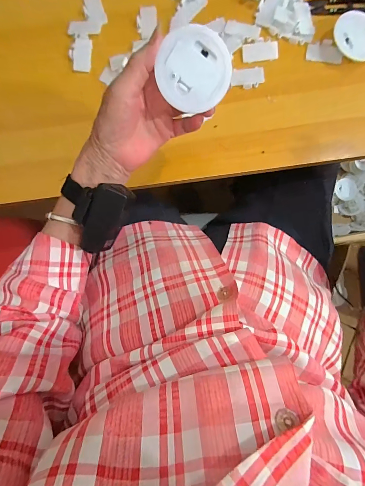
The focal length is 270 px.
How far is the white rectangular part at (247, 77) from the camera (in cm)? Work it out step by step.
Edges: (231, 80), (264, 76)
Physical span: about 4.6 cm
Span in pixels = sqrt((264 - 231)^2 + (80 - 76)^2) = 33 px
Depth = focal length * physical span / span in pixels = 270 * 4.6 / 33 = 37.6 cm
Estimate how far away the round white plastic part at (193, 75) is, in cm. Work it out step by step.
Edges: (191, 23), (191, 116)
Physical span: about 8.2 cm
Span in pixels = 116 - 23 = 93 px
Depth = focal length * physical span / span in pixels = 270 * 8.2 / 93 = 23.8 cm
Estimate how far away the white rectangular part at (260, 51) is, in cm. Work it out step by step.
Edges: (241, 53), (278, 49)
Physical span: about 5.1 cm
Span in pixels = sqrt((278 - 241)^2 + (53 - 49)^2) = 37 px
Depth = focal length * physical span / span in pixels = 270 * 5.1 / 37 = 37.2 cm
